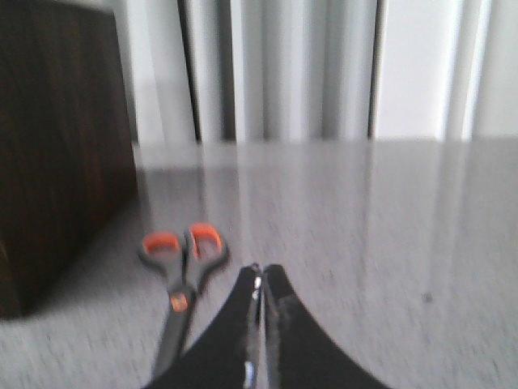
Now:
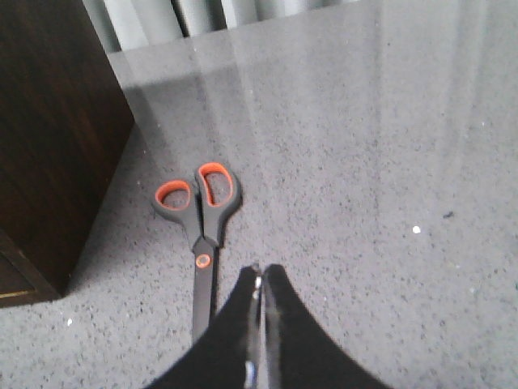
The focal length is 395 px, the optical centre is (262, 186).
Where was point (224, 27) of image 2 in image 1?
[233, 140]
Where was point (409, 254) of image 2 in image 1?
[388, 325]
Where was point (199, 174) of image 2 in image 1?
[189, 232]
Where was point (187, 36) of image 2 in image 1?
[200, 141]
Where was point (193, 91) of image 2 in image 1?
[196, 178]
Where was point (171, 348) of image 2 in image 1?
[126, 379]
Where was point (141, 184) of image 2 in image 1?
[130, 237]
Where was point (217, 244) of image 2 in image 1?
[196, 291]
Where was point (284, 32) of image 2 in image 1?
[286, 151]
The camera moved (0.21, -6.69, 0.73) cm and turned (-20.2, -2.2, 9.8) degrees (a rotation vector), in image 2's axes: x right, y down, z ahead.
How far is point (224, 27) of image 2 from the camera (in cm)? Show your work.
Same point in image 1: (233, 140)
Lens distortion: small
Corrected for the turn = (233, 140) rotated by (20.2, 2.2, -9.8) degrees = (225, -8)
Disparity in y = -8 − 27 = -35 px
Pixels from centre = -8 − 186 = -194 px
Depth = (focal length × move down − pixels from centre × move ahead) / disparity = (395 × (-6.69) − (-194) × 0.73) / (-35) = (-2642.55 − (-141.62)) / (-35) = -2500.93 / (-35) = 71.5 cm
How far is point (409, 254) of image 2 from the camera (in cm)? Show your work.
Same point in image 1: (388, 325)
Lens distortion: small
Corrected for the turn = (388, 325) rotated by (20.2, 2.2, -9.8) degrees = (408, 158)
Disparity in y = 158 − 254 = -96 px
Pixels from centre = 158 − 186 = -28 px
Depth = (focal length × move down − pixels from centre × move ahead) / disparity = (395 × (-6.69) − (-28) × 0.73) / (-96) = (-2642.55 − (-20.44)) / (-96) = -2622.11 / (-96) = 27.3 cm
